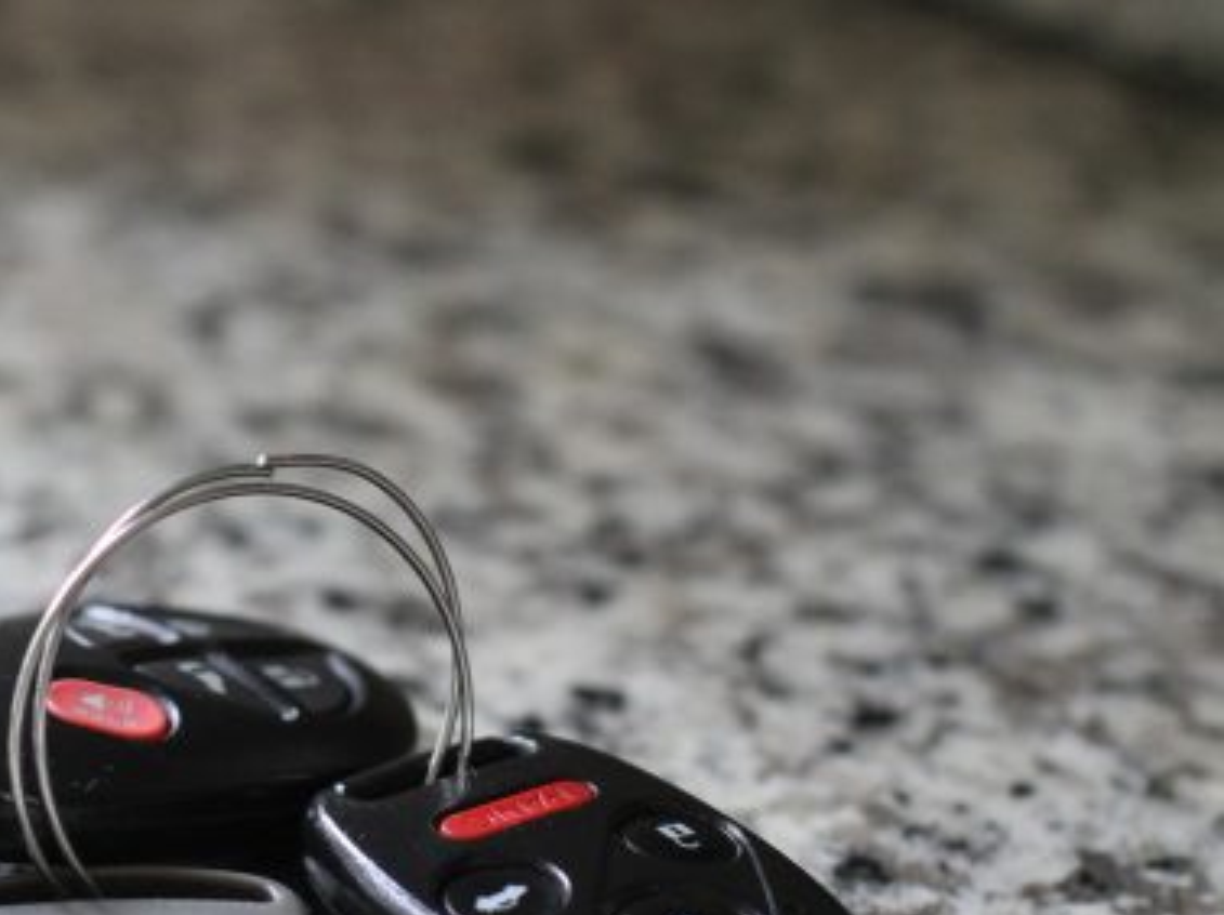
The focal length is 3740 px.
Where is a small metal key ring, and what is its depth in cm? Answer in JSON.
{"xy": [170, 507], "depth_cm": 32.1}
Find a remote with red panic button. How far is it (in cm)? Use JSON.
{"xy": [121, 734], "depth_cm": 33.1}
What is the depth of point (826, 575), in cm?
43.5
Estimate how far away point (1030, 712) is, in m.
0.399
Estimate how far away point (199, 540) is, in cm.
43.2
